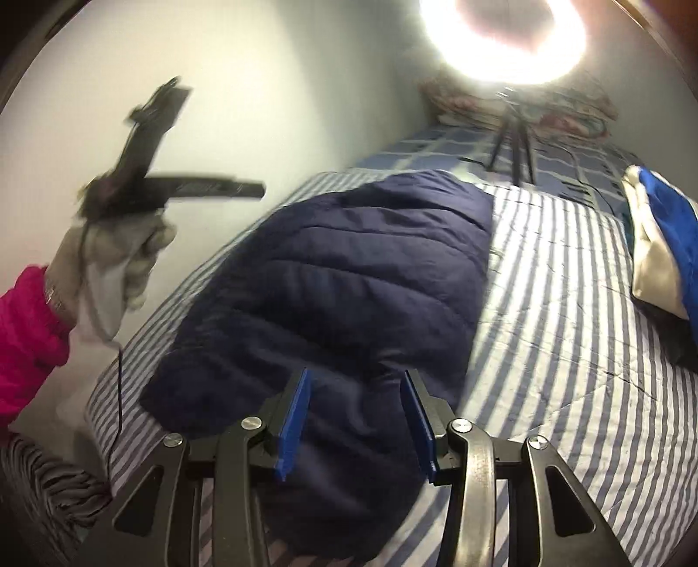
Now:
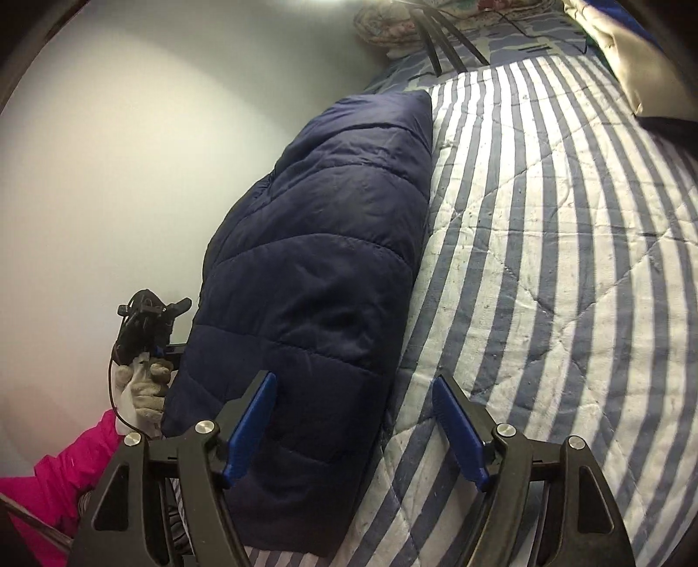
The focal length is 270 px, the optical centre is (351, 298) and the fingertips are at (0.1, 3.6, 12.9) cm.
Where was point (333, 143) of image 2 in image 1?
[440, 218]
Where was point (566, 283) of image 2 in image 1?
[558, 388]
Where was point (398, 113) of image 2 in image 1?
[484, 216]
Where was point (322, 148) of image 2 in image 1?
[426, 214]
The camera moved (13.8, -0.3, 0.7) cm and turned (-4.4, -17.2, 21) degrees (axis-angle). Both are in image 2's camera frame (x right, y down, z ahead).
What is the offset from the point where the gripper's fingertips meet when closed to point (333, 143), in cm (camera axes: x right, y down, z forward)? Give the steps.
Same point in image 1: (440, 218)
Lens distortion: large, but it has little effect on this depth
With the camera's turn undone = (440, 218) rotated by (4.4, 17.2, -21) degrees = (498, 133)
Parallax in x = 498 - 333 = 165 px
Pixels from centre = 498 - 351 = 147 px
Depth = (focal length * move right - pixels from centre * move ahead) / parallax = (270 * 13.8 - 147 * 0.7) / 165 = (3726 - 102.9) / 165 = 3623.1 / 165 = 22.0 cm
Right of the camera: about -1.7 cm
Down from the camera: about -14.4 cm
From the fingertips = (right, down, depth) - fingertips = (-1.7, -14.4, 22.0) - (0.1, 3.6, 12.9) = (-1.8, -18.0, 9.1) cm
Between the fingers? no
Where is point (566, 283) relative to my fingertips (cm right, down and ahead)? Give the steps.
Same point in image 1: (558, 388)
Lens distortion: too large to triangulate
Depth by eye: about 11.6 cm
Right of the camera: about 12.1 cm
Down from the camera: about -0.8 cm
From the fingertips = (right, down, depth) - fingertips = (12.1, -0.8, 11.6) - (0.1, 3.6, 12.9) = (12.0, -4.4, -1.3) cm
Between the fingers? no
